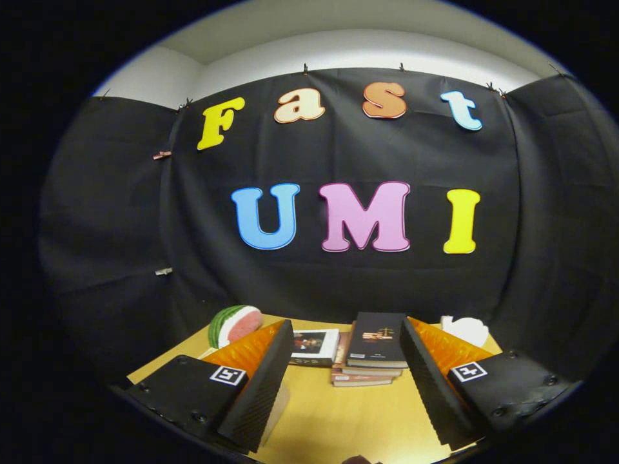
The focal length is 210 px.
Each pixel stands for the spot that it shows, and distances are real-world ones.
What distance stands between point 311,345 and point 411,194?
778mm

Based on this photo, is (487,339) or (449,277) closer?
(487,339)

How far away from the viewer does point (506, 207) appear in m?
0.687

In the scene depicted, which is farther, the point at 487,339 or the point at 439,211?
the point at 439,211

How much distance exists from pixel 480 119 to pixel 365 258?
1.039 m

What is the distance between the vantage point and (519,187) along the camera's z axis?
2.117 feet

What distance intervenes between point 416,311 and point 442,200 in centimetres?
61.3

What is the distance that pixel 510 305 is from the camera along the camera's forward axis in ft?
2.182

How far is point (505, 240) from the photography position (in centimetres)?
70.3

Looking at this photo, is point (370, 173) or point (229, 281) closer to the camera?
point (370, 173)

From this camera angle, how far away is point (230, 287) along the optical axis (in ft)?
3.538

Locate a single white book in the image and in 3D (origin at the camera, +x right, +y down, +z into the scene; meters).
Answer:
[314, 345], at (0.000, 0.409, 0.584)

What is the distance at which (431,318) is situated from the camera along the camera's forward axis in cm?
83.1

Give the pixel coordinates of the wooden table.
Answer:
[342,419]

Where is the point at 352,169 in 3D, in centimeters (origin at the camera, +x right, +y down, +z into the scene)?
(17.6, -31.4, 86.7)

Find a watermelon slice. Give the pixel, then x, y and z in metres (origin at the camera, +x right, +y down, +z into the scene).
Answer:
(233, 324), at (-0.297, 0.382, 0.683)

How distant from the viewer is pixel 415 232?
826 mm

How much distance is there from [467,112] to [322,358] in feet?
4.509

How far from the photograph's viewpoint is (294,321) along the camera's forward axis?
869mm

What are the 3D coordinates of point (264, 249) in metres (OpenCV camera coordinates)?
(-0.224, 0.093, 1.018)
